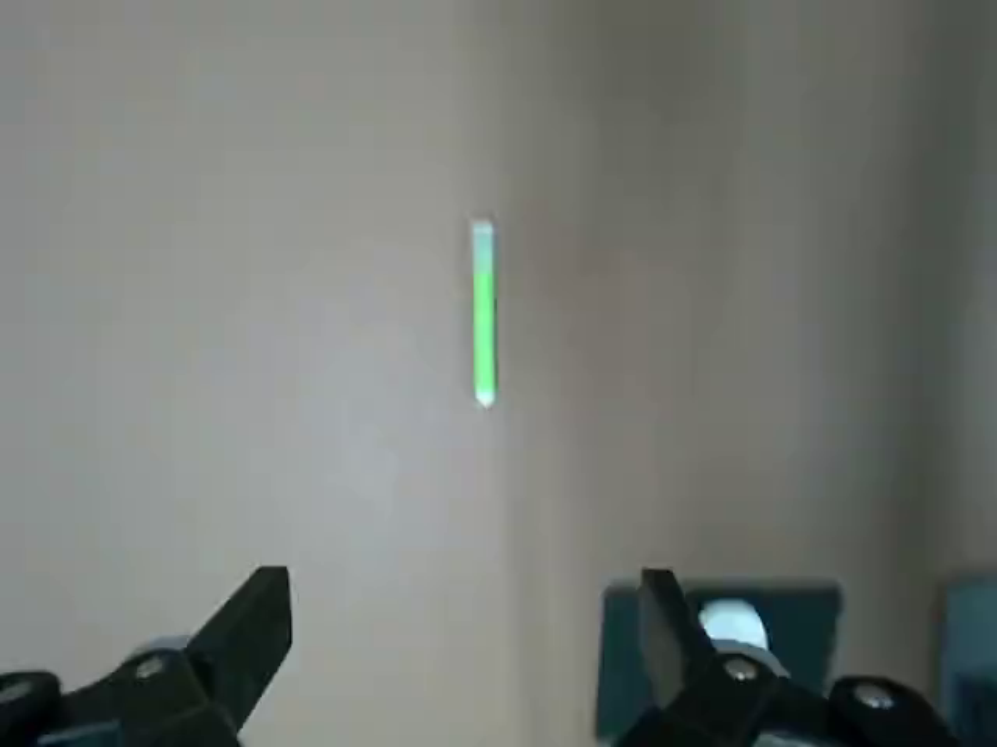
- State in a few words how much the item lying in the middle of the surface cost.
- Can't tell from the photo.
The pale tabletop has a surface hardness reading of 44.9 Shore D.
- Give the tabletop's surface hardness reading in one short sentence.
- The tabletop's surface hardness reading is 44.9 Shore D.
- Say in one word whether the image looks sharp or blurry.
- Blurry
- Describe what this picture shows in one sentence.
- A thin green stick-like object with pale ends lies on a plain beige surface, with two dark gripper fingers and a dark mat holding a white object near the bottom edge.
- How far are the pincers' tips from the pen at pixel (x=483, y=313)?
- My estimate: 306 mm.
